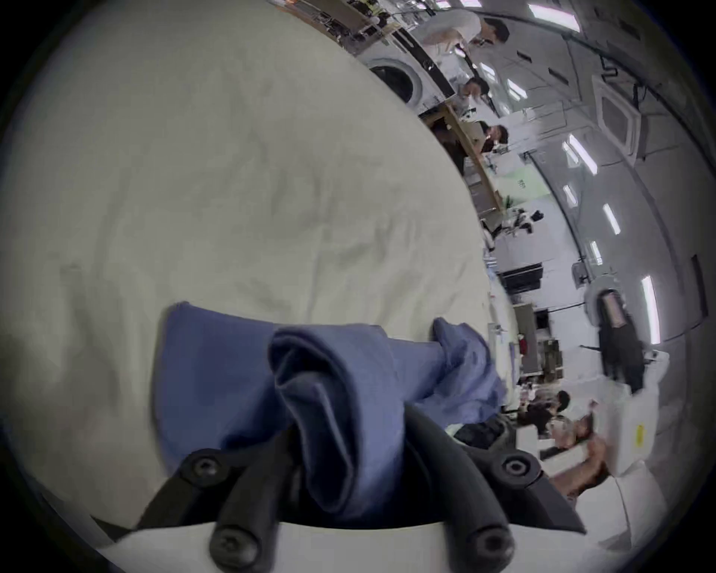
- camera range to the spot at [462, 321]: 39 cm.
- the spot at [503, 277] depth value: 452 cm.
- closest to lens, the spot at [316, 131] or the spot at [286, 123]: The spot at [286, 123].
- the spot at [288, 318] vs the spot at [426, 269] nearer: The spot at [288, 318].
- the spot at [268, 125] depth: 15 cm.
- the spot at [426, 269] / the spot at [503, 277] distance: 550 cm.
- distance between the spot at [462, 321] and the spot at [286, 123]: 42 cm.
